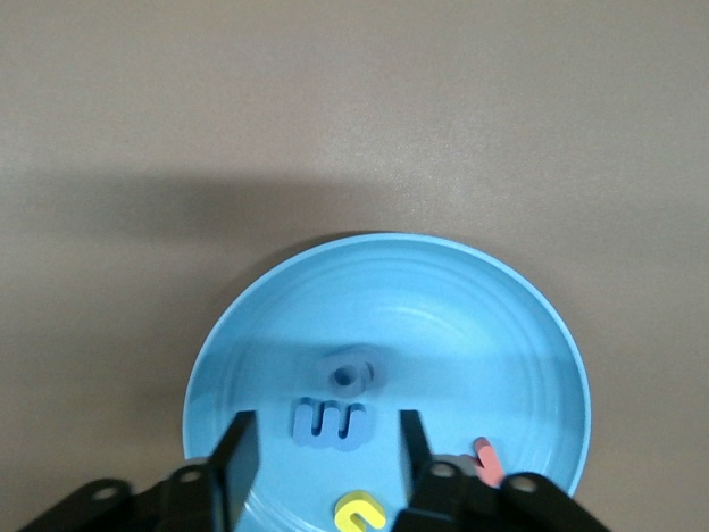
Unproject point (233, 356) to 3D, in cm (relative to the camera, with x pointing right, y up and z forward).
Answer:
(-6.0, -4.5, 21.6)

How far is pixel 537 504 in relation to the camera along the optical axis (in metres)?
0.098

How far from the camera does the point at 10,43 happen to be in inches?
7.96

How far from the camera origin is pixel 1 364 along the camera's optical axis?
223 millimetres

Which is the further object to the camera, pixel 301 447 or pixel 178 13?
pixel 301 447

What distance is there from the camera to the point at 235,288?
22.3 cm

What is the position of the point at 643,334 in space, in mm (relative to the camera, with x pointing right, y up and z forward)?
(157, -37, 235)

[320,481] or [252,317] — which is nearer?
[252,317]

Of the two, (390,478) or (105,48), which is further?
(390,478)

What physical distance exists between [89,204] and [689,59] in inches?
11.93

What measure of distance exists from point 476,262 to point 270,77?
130 mm

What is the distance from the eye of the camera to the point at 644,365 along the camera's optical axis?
0.780ft

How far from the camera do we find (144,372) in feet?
0.748

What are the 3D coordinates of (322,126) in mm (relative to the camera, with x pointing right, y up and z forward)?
(-16, 67, 213)

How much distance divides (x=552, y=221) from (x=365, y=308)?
10.6cm

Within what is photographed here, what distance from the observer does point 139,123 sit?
0.210m

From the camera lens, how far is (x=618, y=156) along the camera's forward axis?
220mm

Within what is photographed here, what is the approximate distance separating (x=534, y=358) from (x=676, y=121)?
139 mm

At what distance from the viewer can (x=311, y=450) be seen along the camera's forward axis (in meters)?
0.236

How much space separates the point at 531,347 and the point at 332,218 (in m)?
0.120

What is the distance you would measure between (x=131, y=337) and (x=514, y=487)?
0.195 meters
